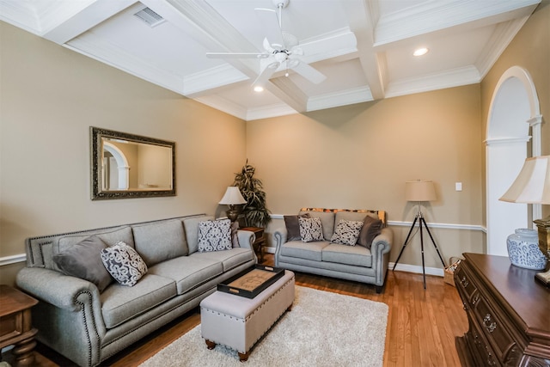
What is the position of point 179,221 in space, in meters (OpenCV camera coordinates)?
(-1.35, 0.53, 3.41)

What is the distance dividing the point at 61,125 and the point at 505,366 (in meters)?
3.81

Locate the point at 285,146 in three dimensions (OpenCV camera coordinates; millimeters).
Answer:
(216, -742, 4875)

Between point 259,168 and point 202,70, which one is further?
point 259,168

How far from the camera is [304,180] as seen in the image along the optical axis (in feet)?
15.4

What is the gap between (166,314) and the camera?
229 centimetres

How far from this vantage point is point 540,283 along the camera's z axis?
53.9 inches

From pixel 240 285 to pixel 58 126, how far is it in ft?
7.89

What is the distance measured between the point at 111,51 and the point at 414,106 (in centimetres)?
422

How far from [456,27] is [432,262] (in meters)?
3.15

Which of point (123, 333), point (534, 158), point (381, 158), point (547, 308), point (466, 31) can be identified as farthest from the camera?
point (381, 158)

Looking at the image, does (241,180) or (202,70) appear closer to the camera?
(202,70)

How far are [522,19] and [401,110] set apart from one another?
1.80 metres

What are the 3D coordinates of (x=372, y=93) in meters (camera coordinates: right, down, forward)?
(1.51, -1.40, 3.76)

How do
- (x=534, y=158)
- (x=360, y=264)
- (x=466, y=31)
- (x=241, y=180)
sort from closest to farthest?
(x=534, y=158), (x=466, y=31), (x=360, y=264), (x=241, y=180)

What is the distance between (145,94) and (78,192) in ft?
4.88

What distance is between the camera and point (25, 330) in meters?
1.68

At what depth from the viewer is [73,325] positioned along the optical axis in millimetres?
1785

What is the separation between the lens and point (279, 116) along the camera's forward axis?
492cm

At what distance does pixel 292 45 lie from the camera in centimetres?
197

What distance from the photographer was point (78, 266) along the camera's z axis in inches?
79.7

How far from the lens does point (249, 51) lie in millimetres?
2773

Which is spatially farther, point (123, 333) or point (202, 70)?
point (202, 70)
